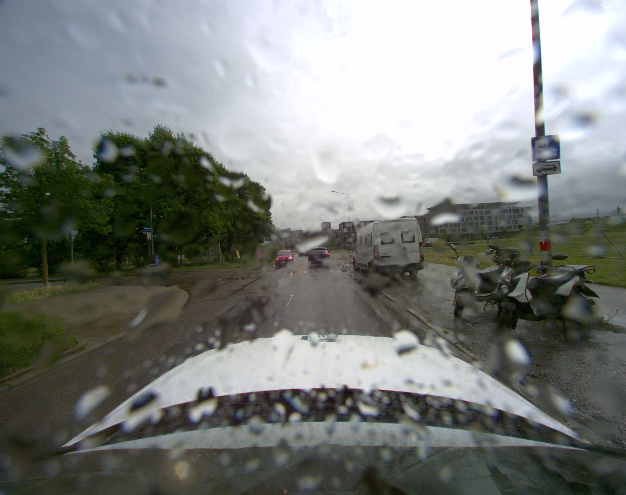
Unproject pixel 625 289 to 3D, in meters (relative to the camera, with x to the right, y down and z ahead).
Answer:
(7.13, 0.99, 5.41)

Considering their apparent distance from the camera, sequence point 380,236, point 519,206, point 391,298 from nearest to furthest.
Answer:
point 519,206 < point 391,298 < point 380,236

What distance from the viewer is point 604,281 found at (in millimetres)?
6068

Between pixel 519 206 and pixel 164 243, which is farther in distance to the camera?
pixel 164 243

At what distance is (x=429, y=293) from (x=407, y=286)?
1.30m

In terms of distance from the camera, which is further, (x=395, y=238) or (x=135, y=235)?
(x=135, y=235)

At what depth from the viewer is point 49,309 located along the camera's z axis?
4.30 m

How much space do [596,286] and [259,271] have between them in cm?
1567

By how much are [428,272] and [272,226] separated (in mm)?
26747

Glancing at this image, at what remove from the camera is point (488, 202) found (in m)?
4.58

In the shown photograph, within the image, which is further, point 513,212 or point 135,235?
point 135,235

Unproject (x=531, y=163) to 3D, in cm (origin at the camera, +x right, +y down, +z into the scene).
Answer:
(378, -144, 414)

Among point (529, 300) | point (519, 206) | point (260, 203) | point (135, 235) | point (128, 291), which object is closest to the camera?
point (529, 300)

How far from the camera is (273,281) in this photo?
36.2 feet

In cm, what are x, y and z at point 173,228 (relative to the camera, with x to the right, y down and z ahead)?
(-1372, -163, 2233)

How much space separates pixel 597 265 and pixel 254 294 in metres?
11.8

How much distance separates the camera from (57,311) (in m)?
4.18

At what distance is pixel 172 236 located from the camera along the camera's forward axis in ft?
76.2

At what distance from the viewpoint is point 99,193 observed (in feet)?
38.2

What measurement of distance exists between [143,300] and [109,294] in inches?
121

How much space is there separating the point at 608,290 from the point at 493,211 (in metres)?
3.96

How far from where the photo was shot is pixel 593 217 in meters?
10.9

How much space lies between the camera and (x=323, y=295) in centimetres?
718
